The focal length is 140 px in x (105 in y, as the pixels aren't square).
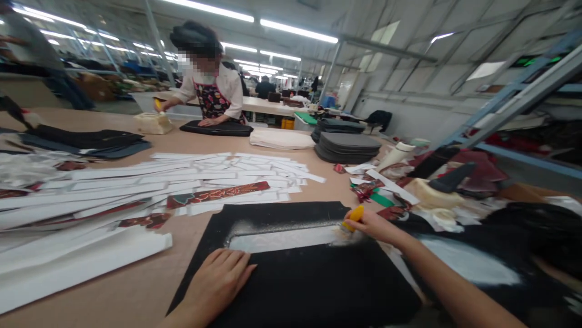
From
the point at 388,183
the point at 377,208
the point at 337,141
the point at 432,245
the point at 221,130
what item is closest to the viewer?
the point at 432,245

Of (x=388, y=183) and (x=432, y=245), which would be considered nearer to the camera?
(x=432, y=245)

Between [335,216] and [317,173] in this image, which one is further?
[317,173]

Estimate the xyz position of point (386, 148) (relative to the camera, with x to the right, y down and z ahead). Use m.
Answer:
(0.692, -0.172, 1.048)

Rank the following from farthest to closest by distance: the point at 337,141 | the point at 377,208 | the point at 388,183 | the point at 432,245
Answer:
1. the point at 337,141
2. the point at 388,183
3. the point at 377,208
4. the point at 432,245

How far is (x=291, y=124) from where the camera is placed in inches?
101.36

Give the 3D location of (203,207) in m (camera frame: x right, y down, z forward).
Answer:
(-0.246, 0.152, 0.397)

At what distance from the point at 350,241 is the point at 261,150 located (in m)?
0.639

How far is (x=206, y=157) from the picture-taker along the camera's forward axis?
63.8 cm

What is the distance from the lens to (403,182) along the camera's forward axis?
632mm

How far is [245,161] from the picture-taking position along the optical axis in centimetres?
65.5

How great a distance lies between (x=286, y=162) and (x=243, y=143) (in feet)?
1.067

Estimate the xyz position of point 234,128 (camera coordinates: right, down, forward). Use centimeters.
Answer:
(-39.3, -33.4, 96.6)

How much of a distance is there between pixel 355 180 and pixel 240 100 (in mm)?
1023

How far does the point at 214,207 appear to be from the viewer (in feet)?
1.317

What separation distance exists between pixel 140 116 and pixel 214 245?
91.5cm

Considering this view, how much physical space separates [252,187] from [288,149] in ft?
1.355

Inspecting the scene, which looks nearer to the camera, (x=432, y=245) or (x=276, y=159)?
(x=432, y=245)

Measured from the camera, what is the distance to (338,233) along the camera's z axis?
0.383 m

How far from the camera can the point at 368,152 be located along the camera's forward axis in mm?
747

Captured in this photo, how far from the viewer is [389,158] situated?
26.57 inches

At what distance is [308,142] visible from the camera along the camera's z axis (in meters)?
0.931

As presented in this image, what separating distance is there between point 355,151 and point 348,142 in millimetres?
73
